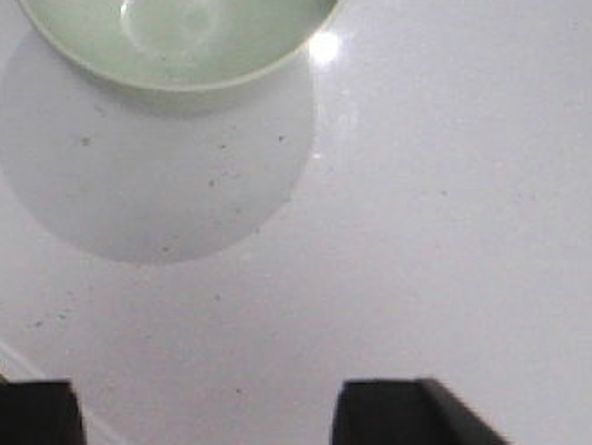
The 3D distance between the point at (525, 159) and the point at (537, 323) comes to 2.8 inches.
The depth at the point at (370, 118) is 14.9 inches.
The range from the camera to the point at (153, 146) is 14.3 inches.
From the viewpoint of this photo, the point at (488, 232) is 14.5 inches away.
The estimated depth of the point at (537, 323) from the camera is 14.0 inches.
